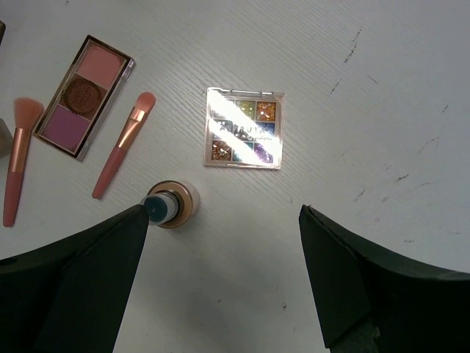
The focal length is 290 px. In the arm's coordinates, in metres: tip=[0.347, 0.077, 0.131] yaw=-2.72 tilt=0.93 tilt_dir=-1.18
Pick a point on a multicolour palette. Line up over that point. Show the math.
Multicolour palette: pixel (244, 125)
Where the gripper would land: (224, 204)
Gap right in the picture ≈ 0.018 m
Gap up in the picture ≈ 0.073 m
Picture right, in the arm's axes = (cos(yaw), sin(yaw)) = (cos(-2.72), sin(-2.72)) = (-0.912, -0.409)
Picture up, in the arm's axes = (-sin(yaw), cos(yaw)) = (0.409, -0.912)
Move = gap right × picture right + gap up × picture up = 0.018 × (-0.912, -0.409) + 0.073 × (0.409, -0.912) = (0.013, -0.074) m
New position = tip + move = (0.347, 0.077) + (0.013, -0.074) = (0.360, 0.003) m
Length of the move = √(0.013² + (-0.074)²) = 0.075 m
Already lined up (within 0.02 m)? 0.075 ≥ 0.02, so no
